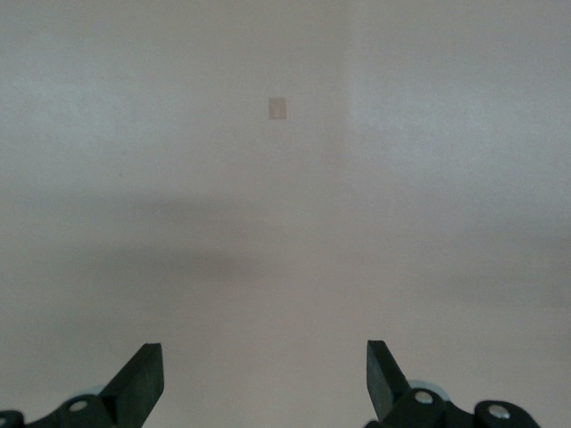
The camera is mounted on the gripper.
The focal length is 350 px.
the spot at [47, 18] z distance from camera: 47.5 cm
the spot at [20, 185] z distance from camera: 51.6 cm
the spot at [339, 242] z distance from camera: 51.1 cm
the spot at [547, 325] z distance from camera: 51.9 cm
